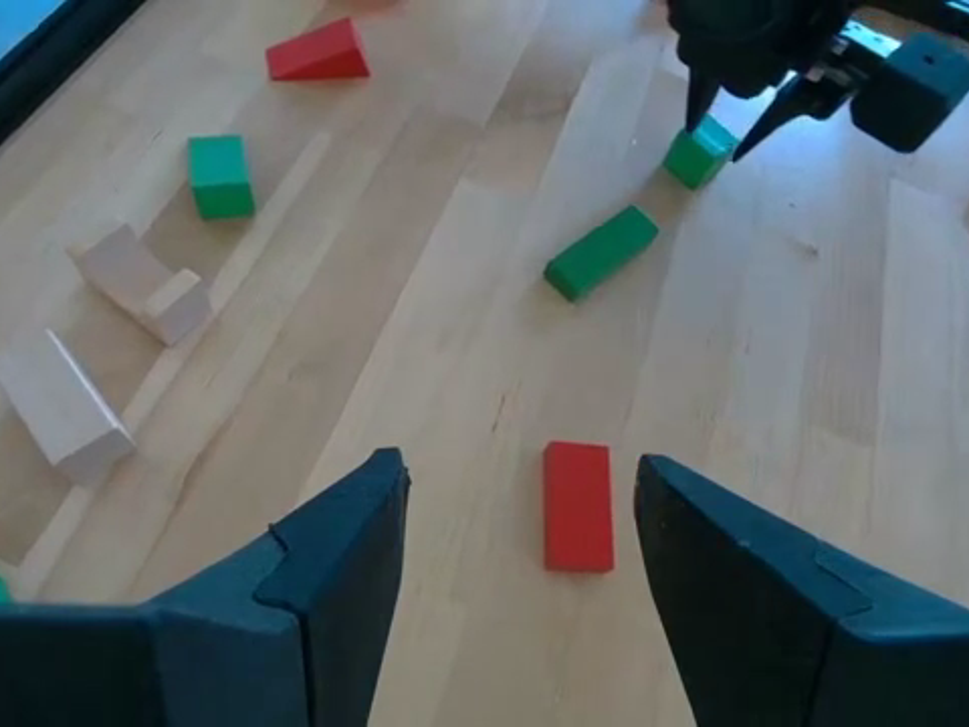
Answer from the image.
| object width the red block seen at (x=576, y=463) | 32 mm |
| the green cube seen at (x=219, y=160) range from camera | 369 mm |
| the long green block seen at (x=586, y=263) distance from lens | 385 mm |
| the red block seen at (x=576, y=463) len | 63 mm |
| object width the green cube seen at (x=219, y=160) | 30 mm |
| the green cube seen at (x=219, y=160) to the long green block seen at (x=586, y=263) dist | 219 mm |
